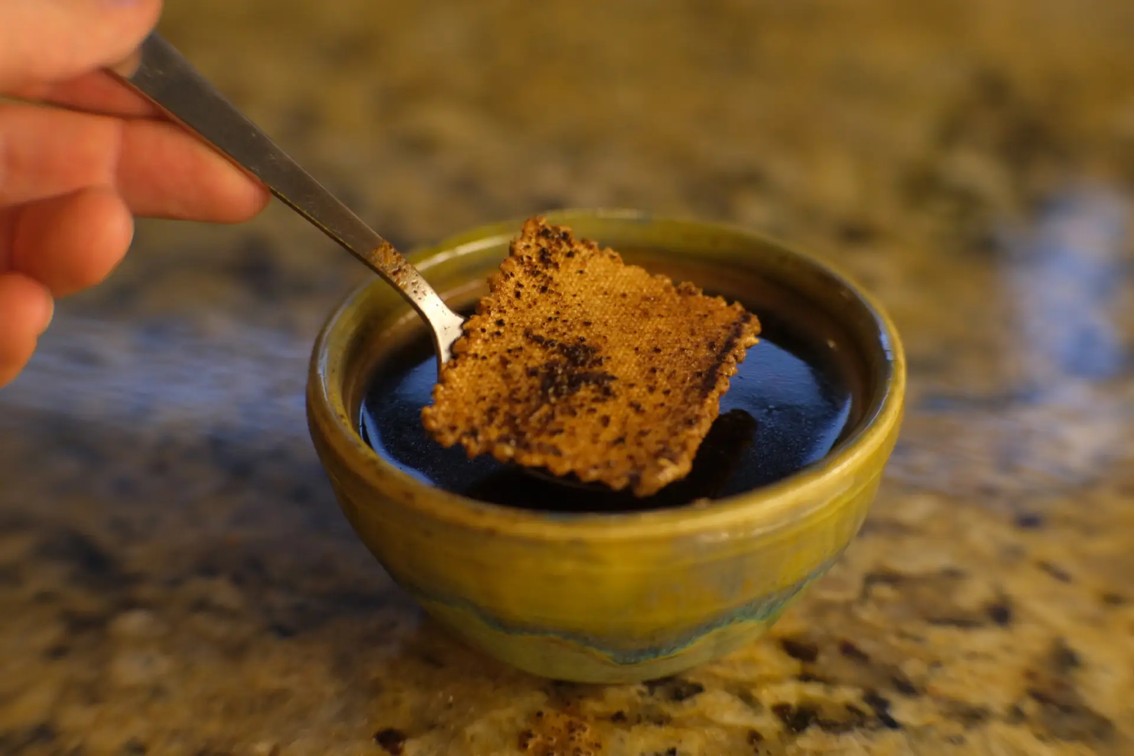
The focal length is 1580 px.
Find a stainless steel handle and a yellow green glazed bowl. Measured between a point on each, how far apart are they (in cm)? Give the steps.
Stainless steel handle: at (282, 176), depth ≈ 29.9 cm
Yellow green glazed bowl: at (616, 556), depth ≈ 25.8 cm
Difference in the image plane ≈ 9.1 cm
Depth difference = 29.9 - 25.8 = 4.1 cm
Total distance = √(difference in the image plane² + depth difference²) = √(9.1² + 4.1²) = 10.0 cm
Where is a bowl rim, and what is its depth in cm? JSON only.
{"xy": [610, 526], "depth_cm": 25.7}
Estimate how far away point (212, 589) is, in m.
0.339
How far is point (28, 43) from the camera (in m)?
0.282
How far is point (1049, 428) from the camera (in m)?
0.404
